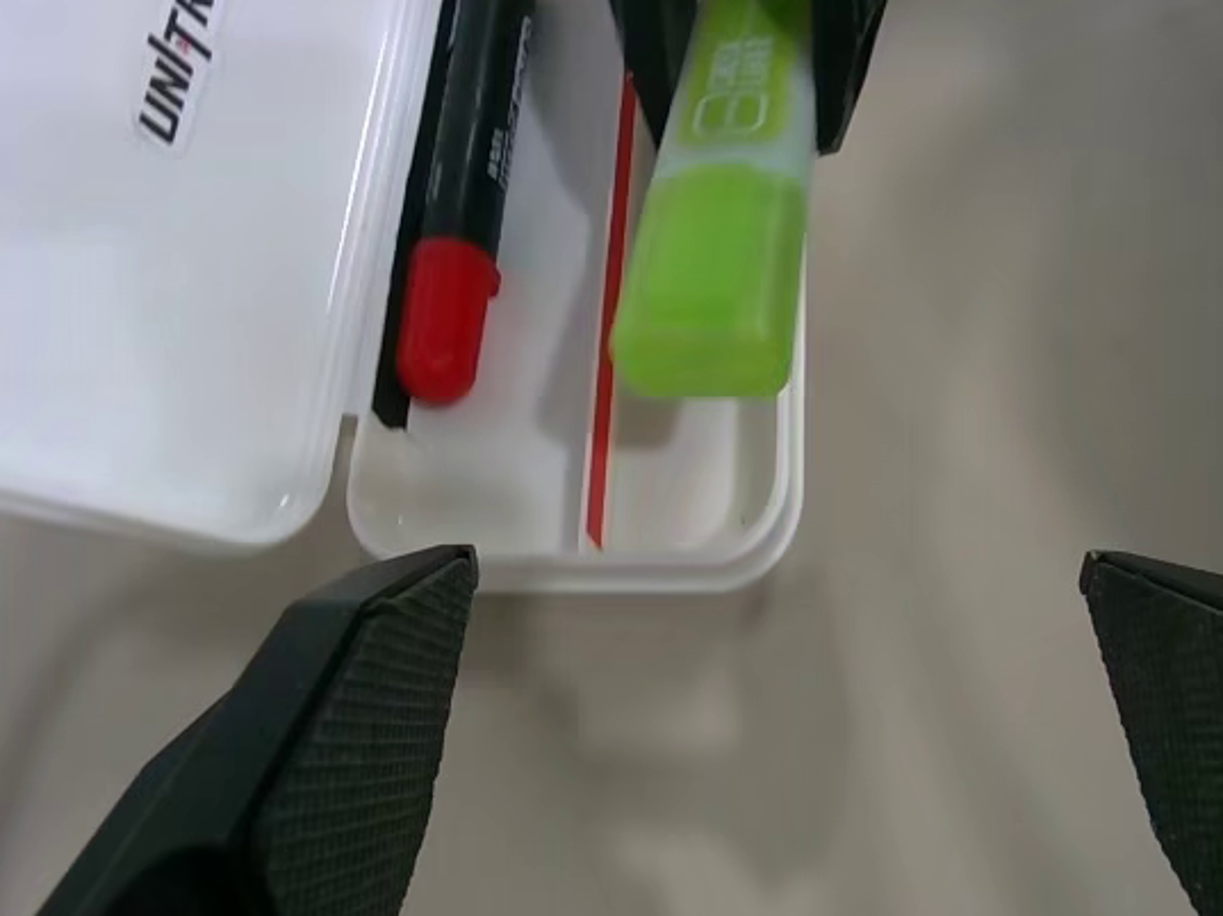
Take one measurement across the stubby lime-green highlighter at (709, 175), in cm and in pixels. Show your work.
Real span: about 2.0 cm
Edge pixels: (656, 170), (808, 186)
Span in pixels = sqrt((808 - 656)^2 + (186 - 170)^2) = 153 px
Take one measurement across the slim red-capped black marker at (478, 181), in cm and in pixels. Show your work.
Real span: about 1.5 cm
Edge pixels: (428, 174), (507, 185)
Span in pixels = sqrt((507 - 428)^2 + (185 - 174)^2) = 80 px
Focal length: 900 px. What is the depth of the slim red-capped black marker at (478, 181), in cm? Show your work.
Distance = focal length * real span / span in pixels = 900 * 1.5 / 80 = 16.9 cm
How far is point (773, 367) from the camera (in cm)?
10.3
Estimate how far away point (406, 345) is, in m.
0.159
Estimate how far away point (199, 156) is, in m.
0.147
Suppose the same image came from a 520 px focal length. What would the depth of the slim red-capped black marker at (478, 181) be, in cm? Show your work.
Distance = focal length * real span / span in pixels = 520 * 1.5 / 80 = 9.8 cm
